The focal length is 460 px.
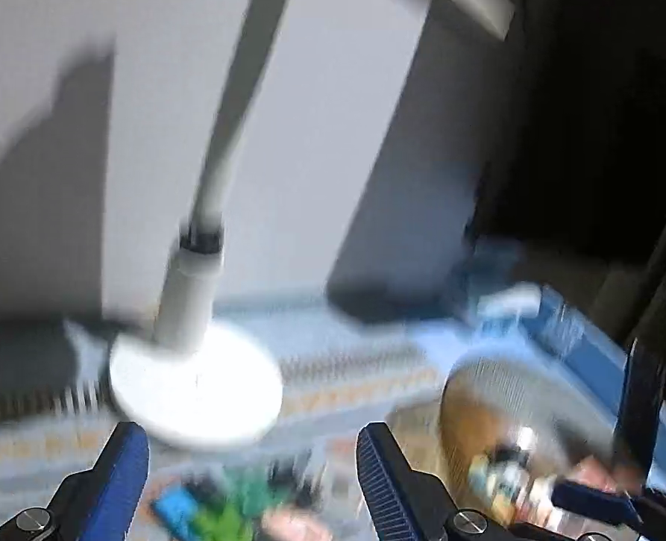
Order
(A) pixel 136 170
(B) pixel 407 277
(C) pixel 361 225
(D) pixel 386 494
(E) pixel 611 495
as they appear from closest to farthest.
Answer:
(D) pixel 386 494, (E) pixel 611 495, (A) pixel 136 170, (C) pixel 361 225, (B) pixel 407 277

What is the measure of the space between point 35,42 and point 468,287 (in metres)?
0.640

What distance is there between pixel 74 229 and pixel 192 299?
12.5 centimetres

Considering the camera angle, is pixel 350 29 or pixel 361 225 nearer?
pixel 350 29

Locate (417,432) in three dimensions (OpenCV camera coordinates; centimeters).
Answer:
(9.1, 16.3, 44.9)

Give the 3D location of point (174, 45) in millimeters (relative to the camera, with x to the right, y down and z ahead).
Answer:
(-119, -185, 324)

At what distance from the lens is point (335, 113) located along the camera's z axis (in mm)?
447

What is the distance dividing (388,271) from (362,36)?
316 mm

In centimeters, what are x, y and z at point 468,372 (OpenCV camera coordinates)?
(14.5, 10.3, 45.9)

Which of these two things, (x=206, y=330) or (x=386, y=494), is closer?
(x=386, y=494)

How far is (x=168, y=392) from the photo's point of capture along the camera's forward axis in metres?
0.355

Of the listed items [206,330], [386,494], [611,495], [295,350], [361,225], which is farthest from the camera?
[361,225]

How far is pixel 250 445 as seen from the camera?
358 mm

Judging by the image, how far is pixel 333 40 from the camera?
15.76 inches

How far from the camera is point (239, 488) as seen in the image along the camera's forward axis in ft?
0.884

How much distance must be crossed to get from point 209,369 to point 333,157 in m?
0.249

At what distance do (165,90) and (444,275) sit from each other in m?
0.507

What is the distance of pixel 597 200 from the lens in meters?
0.663

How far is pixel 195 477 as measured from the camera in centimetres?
30.7

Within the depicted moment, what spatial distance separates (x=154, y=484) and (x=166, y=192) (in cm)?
25.0

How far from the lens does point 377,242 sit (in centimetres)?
58.3

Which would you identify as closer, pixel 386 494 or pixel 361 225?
pixel 386 494

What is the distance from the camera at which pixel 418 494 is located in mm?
86
